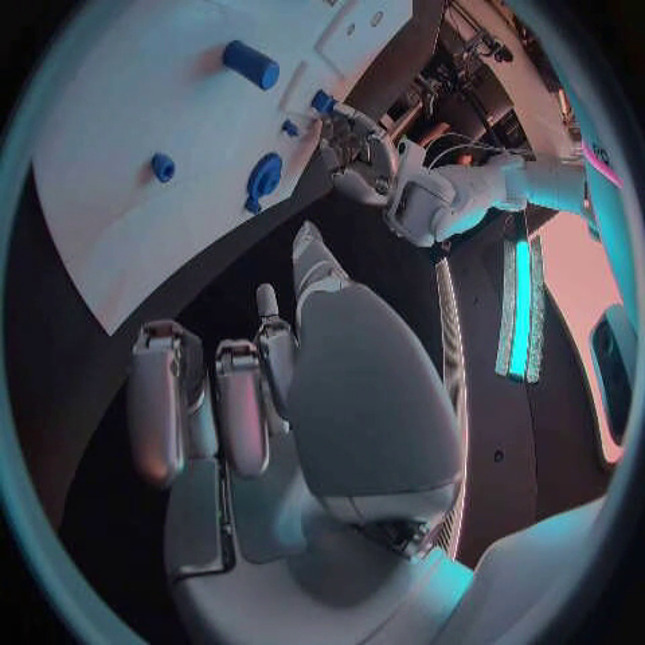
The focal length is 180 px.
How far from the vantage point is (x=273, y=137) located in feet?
0.59

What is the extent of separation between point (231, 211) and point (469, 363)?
1694mm

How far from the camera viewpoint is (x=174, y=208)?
0.12m

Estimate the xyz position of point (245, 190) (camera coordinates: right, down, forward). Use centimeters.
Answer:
(-10.0, -14.7, 21.5)

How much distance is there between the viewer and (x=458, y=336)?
1342 mm

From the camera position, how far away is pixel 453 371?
123.0 centimetres

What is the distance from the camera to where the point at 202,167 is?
124 millimetres

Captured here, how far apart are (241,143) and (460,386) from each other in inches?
64.89

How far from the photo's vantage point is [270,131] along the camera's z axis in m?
0.17

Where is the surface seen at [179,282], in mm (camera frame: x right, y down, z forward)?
(-205, -47, 222)

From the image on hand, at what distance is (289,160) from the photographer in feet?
0.85

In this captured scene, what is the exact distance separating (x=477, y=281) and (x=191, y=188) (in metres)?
2.19

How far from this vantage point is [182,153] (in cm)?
9.4

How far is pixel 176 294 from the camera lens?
0.23 meters

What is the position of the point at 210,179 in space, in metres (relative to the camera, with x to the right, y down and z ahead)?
(-0.110, -0.117, 0.145)
